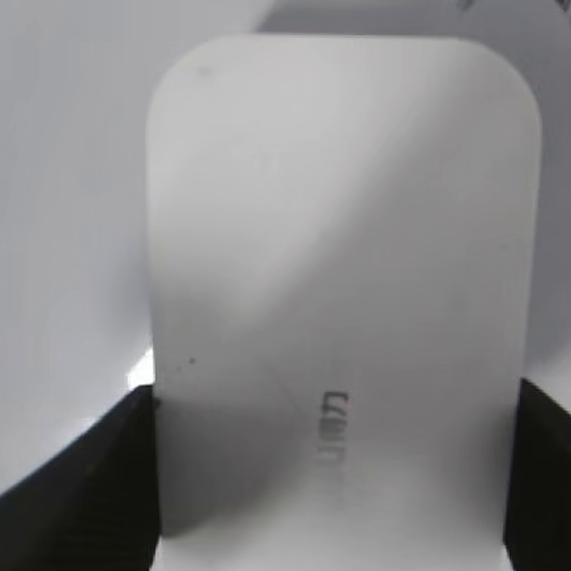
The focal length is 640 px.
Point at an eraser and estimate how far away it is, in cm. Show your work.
Location: (341, 260)
Edge pixels: (152, 330), (524, 330)
Size in the image = 524 − 152 = 372 px
Actual size ≈ 5.8 cm
Depth = focal length × actual size / size in the image = 640 × 5.8 / 372 = 10.0 cm
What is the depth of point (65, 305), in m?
0.16
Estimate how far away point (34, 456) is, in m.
0.17
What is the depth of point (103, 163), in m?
0.15
